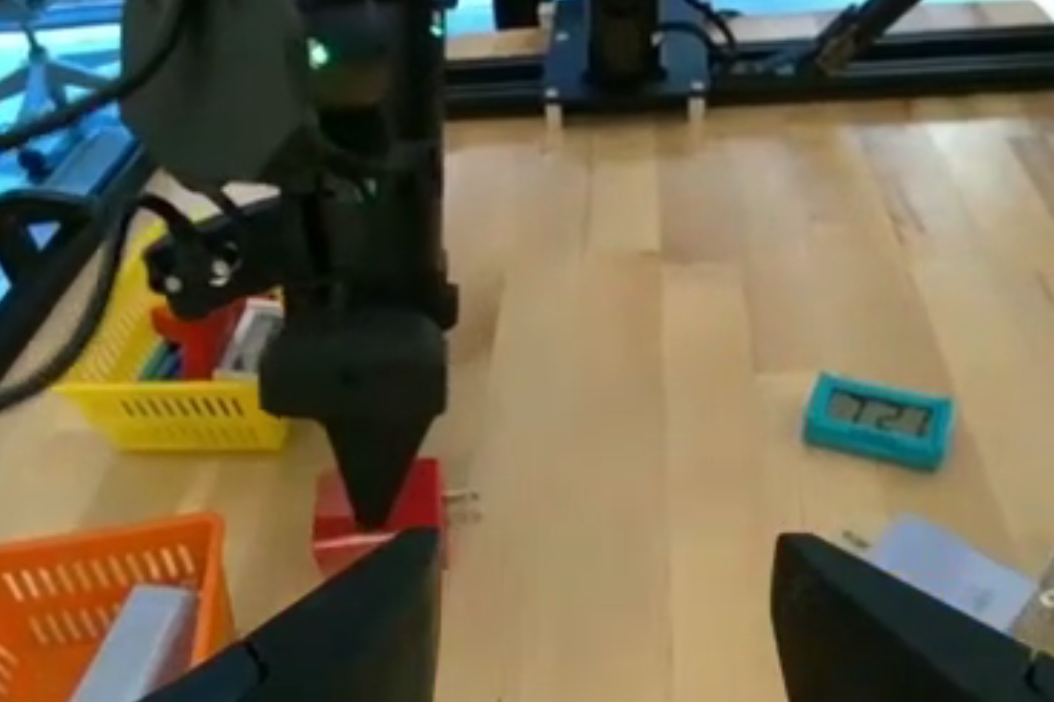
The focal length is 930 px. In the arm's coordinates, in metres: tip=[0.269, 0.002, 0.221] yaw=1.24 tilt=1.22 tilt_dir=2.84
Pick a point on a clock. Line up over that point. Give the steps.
Clock: at (874, 422)
Spot straight below the gripper: below the image
Error right in the image ≈ 0.138 m
Error up in the image ≈ 0.255 m
Image right, in the arm's axes = (cos(yaw), sin(yaw)) = (cos(1.24), sin(1.24)) = (0.325, 0.946)
Image up, in the arm's axes = (-sin(yaw), cos(yaw)) = (-0.946, 0.325)
Move = error right * image right + error up * image up = 0.138 * (0.325, 0.946) + 0.255 * (-0.946, 0.325) = (-0.196, 0.213) m
New position = tip + move = (0.269, 0.002) + (-0.196, 0.213) = (0.073, 0.215) m
Length of the move = sqrt((-0.196)^2 + 0.213^2) = 0.289 m
Lined up already (within 0.02 m)? 0.289 >= 0.02, so no
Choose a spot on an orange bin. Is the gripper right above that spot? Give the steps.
Orange bin: at (30, 597)
Spot straight below the gripper: below the image
Error right in the image ≈ -0.227 m
Error up in the image ≈ 0.165 m
Image right, in the arm's axes = (cos(yaw), sin(yaw)) = (cos(1.24), sin(1.24)) = (0.325, 0.946)
Image up, in the arm's axes = (-sin(yaw), cos(yaw)) = (-0.946, 0.325)
Move = error right * image right + error up * image up = -0.227 * (0.325, 0.946) + 0.165 * (-0.946, 0.325) = (-0.230, -0.161) m
New position = tip + move = (0.269, 0.002) + (-0.230, -0.161) = (0.039, -0.159) m
Length of the move = sqrt((-0.230)^2 + (-0.161)^2) = 0.281 m
Lined up (within 0.02 m)? 0.281 >= 0.02, so no
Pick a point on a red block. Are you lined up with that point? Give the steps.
Red block: at (333, 540)
Spot straight below the gripper: below the image
Error right in the image ≈ -0.109 m
Error up in the image ≈ 0.201 m
Image right, in the arm's axes = (cos(yaw), sin(yaw)) = (cos(1.24), sin(1.24)) = (0.325, 0.946)
Image up, in the arm's axes = (-sin(yaw), cos(yaw)) = (-0.946, 0.325)
Move = error right * image right + error up * image up = -0.109 * (0.325, 0.946) + 0.201 * (-0.946, 0.325) = (-0.226, -0.038) m
New position = tip + move = (0.269, 0.002) + (-0.226, -0.038) = (0.043, -0.036) m
Length of the move = sqrt((-0.226)^2 + (-0.038)^2) = 0.229 m
Lined up (within 0.02 m)? 0.229 >= 0.02, so no
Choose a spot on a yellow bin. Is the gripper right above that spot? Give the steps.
Yellow bin: at (150, 414)
Spot straight below the gripper: below the image
Error right in the image ≈ -0.205 m
Error up in the image ≈ 0.267 m
Image right, in the arm's axes = (cos(yaw), sin(yaw)) = (cos(1.24), sin(1.24)) = (0.325, 0.946)
Image up, in the arm's axes = (-sin(yaw), cos(yaw)) = (-0.946, 0.325)
Move = error right * image right + error up * image up = -0.205 * (0.325, 0.946) + 0.267 * (-0.946, 0.325) = (-0.319, -0.107) m
New position = tip + move = (0.269, 0.002) + (-0.319, -0.107) = (-0.050, -0.105) m
Length of the move = sqrt((-0.319)^2 + (-0.107)^2) = 0.336 m
Lined up (within 0.02 m)? 0.336 >= 0.02, so no
